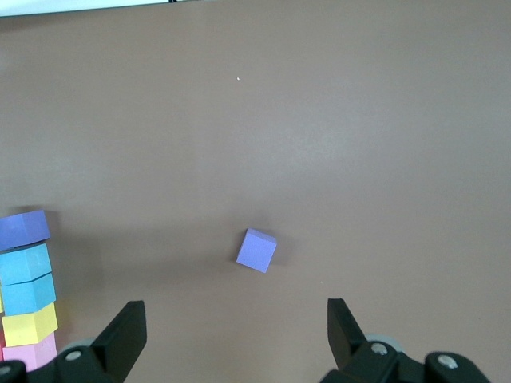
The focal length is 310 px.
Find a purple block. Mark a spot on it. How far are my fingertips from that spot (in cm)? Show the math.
Where the fingertips would meet: at (237, 305), depth: about 16.4 cm
Purple block: at (258, 247), depth: about 58.4 cm
Forward = object depth - fingertip depth = 58.4 - 16.4 = 42.0 cm
Right of the fingertips: about 1.2 cm
Down from the fingertips: about 4.4 cm
Straight-line distance = sqrt(forward^2 + right^2 + down^2) = sqrt(42.0^2 + 1.2^2 + 4.4^2) = 42.2 cm
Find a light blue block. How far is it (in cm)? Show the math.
Position in the image: (24, 298)
Edges: (25, 282), (33, 312)
Span in the image = sqrt((33 - 25)^2 + (312 - 282)^2) = 31 px
Real span: about 6.1 cm
Depth = focal length * real span / span in the image = 310 * 6.1 / 31 = 61.0 cm
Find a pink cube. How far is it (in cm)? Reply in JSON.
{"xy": [41, 353], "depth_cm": 61.8}
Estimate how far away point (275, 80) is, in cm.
62.0
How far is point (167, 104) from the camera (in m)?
0.626
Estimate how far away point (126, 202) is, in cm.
63.9
